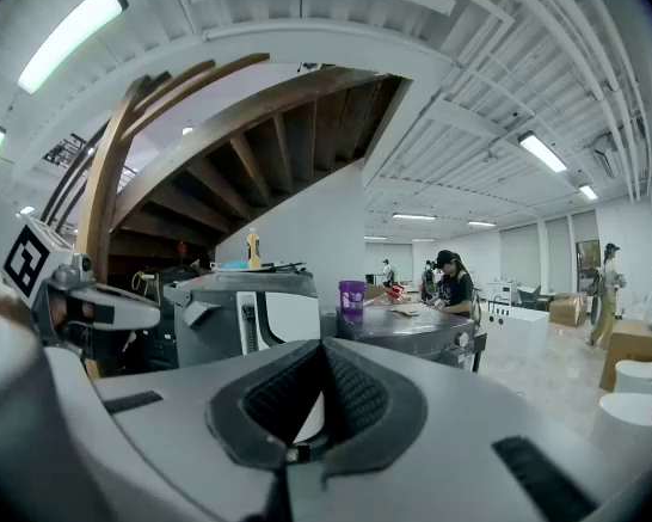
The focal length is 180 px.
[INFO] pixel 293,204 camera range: 199 centimeters
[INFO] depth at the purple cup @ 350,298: 102 centimeters
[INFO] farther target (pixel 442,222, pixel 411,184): pixel 442,222
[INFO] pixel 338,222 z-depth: 210 centimeters
